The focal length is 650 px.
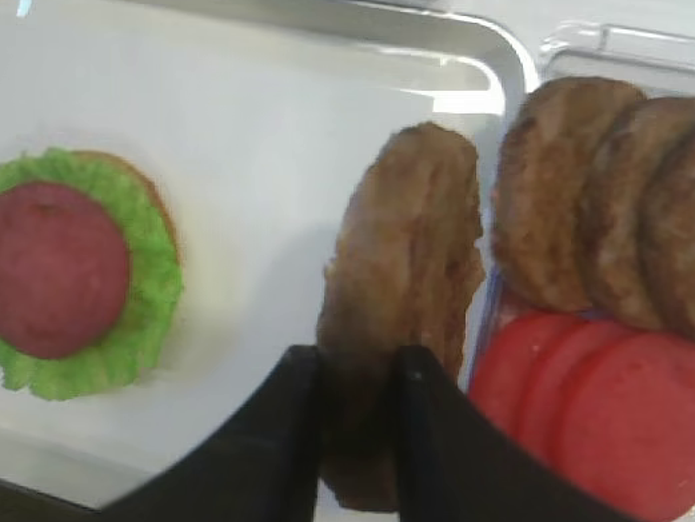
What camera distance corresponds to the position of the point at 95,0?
0.325m

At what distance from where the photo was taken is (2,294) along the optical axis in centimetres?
31.4

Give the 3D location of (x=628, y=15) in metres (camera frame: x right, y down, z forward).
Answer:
(0.120, -0.105, 0.278)

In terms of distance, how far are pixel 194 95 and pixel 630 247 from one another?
209 millimetres

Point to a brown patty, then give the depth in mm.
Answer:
(402, 283), 116 mm

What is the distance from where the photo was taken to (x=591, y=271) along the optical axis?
9.40 inches

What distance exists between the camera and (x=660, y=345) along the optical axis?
253 millimetres

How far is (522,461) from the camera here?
7.8 centimetres

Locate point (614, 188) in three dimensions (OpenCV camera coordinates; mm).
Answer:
(95, -26, 231)

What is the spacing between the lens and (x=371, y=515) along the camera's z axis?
30.6cm

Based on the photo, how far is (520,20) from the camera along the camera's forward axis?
0.941ft

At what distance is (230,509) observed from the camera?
65 millimetres

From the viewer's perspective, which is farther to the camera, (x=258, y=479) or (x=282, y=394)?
(x=282, y=394)

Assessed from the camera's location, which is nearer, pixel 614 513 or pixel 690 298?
pixel 614 513

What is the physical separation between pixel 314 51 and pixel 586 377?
7.33 inches

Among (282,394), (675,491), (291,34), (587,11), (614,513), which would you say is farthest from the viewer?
(291,34)

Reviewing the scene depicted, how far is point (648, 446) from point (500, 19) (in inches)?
7.48

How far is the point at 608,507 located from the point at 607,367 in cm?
19.6
